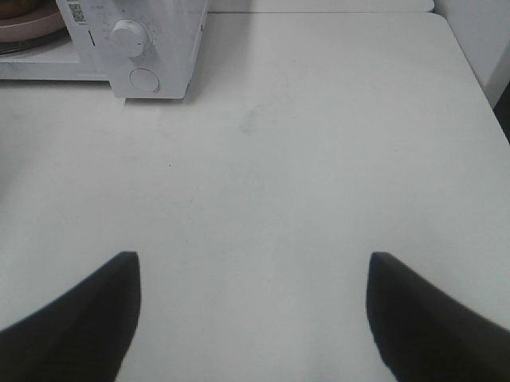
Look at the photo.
Measured from the fingertips, the microwave at (139, 45) is 15 inches away.
